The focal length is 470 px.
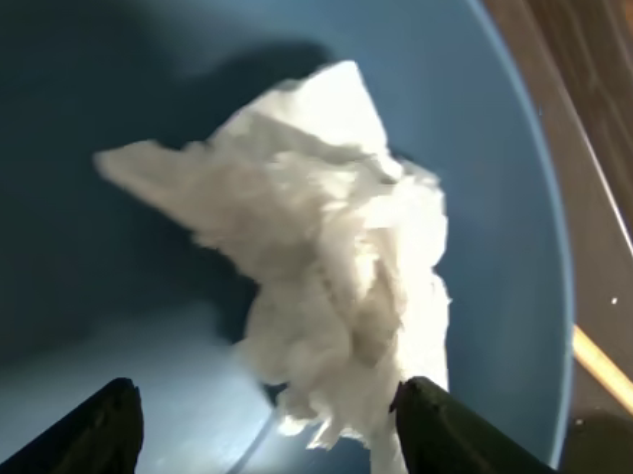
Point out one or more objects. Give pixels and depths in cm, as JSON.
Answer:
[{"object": "crumpled white tissue", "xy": [333, 251], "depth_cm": 9.8}]

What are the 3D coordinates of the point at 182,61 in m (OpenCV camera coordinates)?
(-0.031, -0.041, 0.106)

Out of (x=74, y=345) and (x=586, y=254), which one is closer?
(x=74, y=345)

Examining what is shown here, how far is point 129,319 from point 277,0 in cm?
8.1

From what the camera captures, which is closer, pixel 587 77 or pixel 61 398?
pixel 61 398

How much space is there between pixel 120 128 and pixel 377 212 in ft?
0.21

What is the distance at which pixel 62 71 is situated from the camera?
10.1 centimetres

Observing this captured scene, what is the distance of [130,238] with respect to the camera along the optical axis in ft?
0.36

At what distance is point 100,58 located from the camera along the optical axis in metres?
0.10

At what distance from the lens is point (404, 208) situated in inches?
3.95

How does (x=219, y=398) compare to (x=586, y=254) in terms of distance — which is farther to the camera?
(x=586, y=254)

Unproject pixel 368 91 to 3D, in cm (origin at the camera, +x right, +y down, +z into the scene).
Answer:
(1.1, -3.2, 10.4)

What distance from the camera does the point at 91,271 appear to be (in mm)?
109

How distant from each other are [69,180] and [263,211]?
0.157 ft

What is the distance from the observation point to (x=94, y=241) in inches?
4.27

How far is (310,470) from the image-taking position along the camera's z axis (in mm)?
127

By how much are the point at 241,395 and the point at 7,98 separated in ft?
0.30

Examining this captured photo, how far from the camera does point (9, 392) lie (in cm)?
10.3
